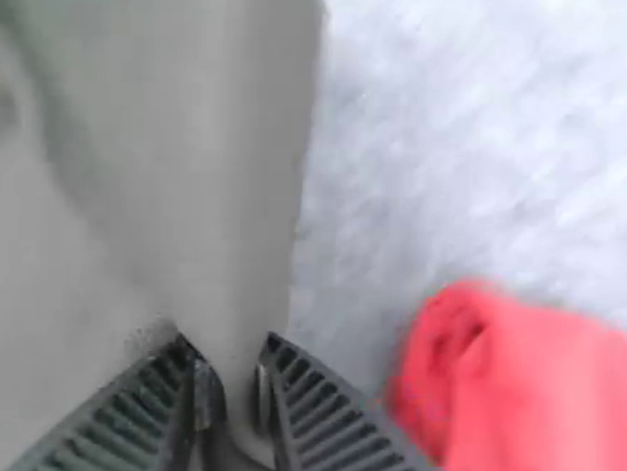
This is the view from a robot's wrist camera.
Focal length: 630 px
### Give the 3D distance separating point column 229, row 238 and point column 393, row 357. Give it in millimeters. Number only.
81

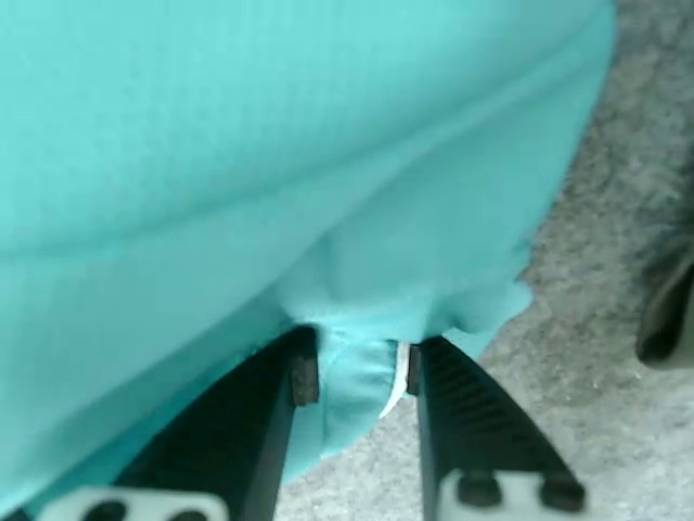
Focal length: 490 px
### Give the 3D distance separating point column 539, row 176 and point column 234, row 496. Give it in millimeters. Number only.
84

